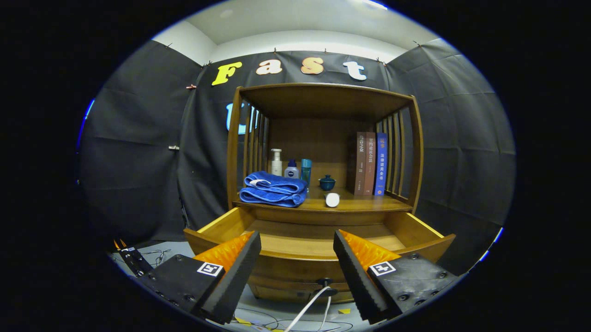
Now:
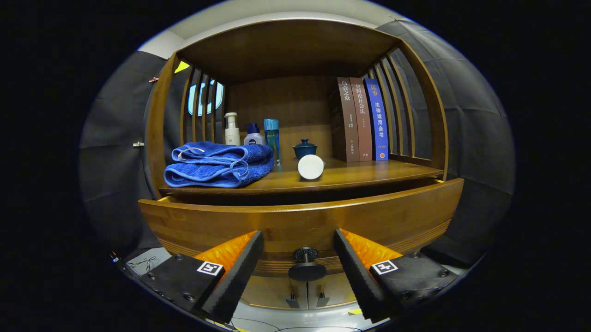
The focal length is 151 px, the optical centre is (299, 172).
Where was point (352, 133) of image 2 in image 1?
[360, 176]
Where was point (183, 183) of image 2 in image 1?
[253, 201]
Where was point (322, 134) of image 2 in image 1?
[340, 170]
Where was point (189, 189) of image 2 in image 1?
[259, 205]
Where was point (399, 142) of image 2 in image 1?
[392, 182]
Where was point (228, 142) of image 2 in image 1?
[274, 171]
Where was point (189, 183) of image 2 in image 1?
[259, 201]
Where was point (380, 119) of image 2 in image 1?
[382, 166]
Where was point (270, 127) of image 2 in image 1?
[305, 165]
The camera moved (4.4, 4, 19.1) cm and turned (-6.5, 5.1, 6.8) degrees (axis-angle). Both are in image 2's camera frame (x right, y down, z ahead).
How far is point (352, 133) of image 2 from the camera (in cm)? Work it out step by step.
In image 1: (360, 176)
Lens distortion: too large to triangulate
Depth ≈ 35.2 cm
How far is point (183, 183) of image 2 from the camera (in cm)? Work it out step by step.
In image 1: (253, 201)
Lens distortion: too large to triangulate
Depth ≈ 19.4 cm
